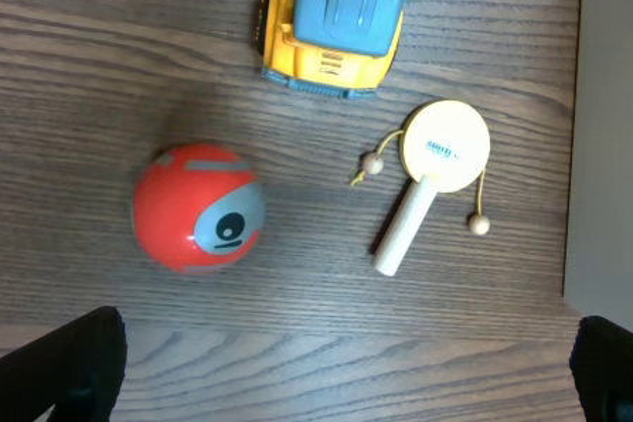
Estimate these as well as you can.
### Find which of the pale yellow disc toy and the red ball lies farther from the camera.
pale yellow disc toy

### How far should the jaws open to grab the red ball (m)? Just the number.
0.054

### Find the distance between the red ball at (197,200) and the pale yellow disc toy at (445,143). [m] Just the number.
0.131

